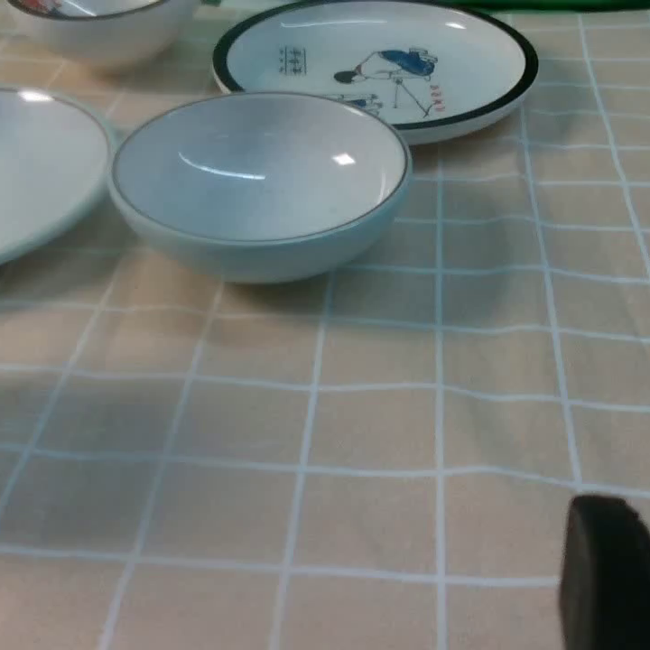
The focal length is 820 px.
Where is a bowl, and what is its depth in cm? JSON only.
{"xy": [256, 181], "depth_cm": 40.0}
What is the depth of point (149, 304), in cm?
34.7
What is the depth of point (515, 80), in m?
0.464
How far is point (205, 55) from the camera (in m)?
0.532
